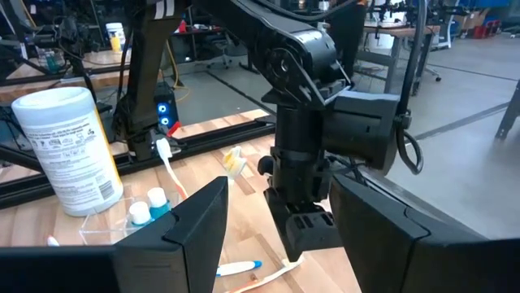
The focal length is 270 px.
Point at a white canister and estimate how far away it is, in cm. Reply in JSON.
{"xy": [70, 150], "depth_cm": 42.0}
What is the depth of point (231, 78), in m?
4.46
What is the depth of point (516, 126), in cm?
251.9
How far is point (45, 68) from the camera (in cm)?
147.8
